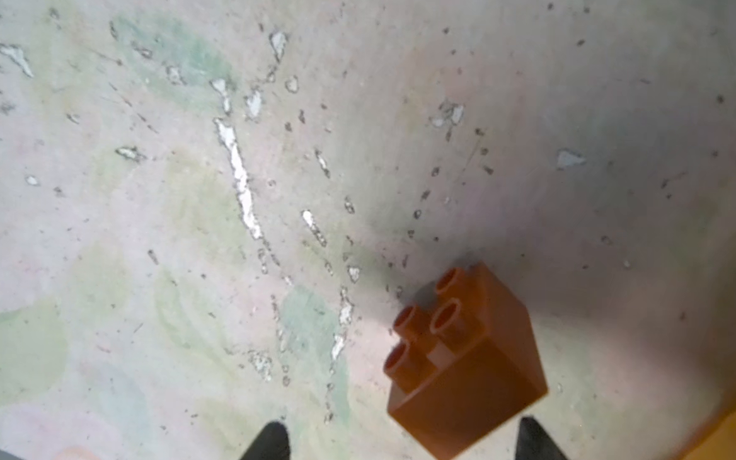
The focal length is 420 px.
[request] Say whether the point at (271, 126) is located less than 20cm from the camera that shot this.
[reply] yes
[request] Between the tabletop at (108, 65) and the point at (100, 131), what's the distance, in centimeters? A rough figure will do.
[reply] about 2cm
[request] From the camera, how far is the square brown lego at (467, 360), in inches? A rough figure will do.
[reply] about 4in
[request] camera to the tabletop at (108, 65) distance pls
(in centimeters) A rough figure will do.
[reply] about 12cm
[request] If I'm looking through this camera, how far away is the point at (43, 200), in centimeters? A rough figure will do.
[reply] about 14cm
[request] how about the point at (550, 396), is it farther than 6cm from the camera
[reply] yes
